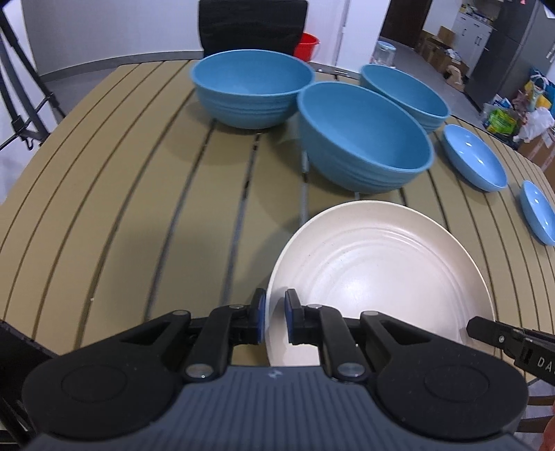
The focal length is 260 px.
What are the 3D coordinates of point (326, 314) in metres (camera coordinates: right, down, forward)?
(0.019, 0.032, 0.096)

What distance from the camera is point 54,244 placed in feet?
0.637

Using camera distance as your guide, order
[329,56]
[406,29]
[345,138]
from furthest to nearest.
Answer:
[406,29], [329,56], [345,138]

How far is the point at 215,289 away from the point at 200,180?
0.387 ft

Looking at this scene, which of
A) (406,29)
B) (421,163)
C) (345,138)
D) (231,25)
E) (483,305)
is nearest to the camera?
(483,305)

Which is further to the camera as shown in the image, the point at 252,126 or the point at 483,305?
the point at 252,126

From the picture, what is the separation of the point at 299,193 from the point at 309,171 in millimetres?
35

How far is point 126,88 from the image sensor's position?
35.3cm

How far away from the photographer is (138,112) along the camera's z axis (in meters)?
0.313

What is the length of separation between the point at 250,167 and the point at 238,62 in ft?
0.553

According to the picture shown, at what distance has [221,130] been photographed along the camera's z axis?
0.300 meters

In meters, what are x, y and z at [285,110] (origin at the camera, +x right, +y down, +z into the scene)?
(0.009, -0.130, 0.254)

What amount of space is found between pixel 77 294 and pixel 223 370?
0.201m

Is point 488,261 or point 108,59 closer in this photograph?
point 488,261

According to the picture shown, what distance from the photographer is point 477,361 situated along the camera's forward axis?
0.050 metres

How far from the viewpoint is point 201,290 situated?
0.197 m

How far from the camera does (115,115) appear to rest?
0.309 metres

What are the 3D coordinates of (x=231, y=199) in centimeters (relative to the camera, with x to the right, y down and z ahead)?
(-4.4, -3.1, 24.6)

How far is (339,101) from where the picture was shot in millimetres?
273

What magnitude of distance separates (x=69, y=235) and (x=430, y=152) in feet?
1.237

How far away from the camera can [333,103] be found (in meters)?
0.272

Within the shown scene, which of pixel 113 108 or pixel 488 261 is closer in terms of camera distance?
pixel 488 261

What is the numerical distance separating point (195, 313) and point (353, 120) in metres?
0.273
